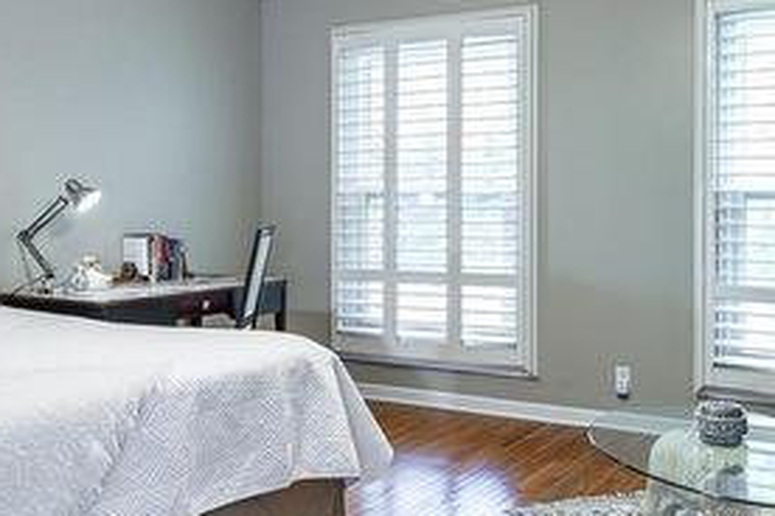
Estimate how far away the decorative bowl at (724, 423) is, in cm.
277.0
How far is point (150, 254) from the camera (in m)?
4.324
